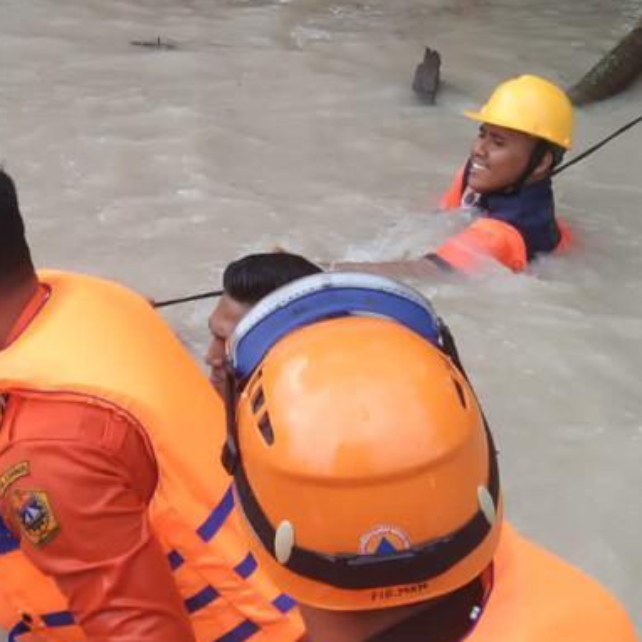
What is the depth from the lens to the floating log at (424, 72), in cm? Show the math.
Edge pixels: (433, 48), (423, 103)
True size parallel to the image plane ≈ 31.6 cm
Size in pixels = √((433 − 423)² + (103 − 48)²) = 56 px
Focal length ≈ 1240 px
Distance from the camera = focal length × true size ÷ size in pixels = 1240 × 31.6 ÷ 56 = 699.7 cm
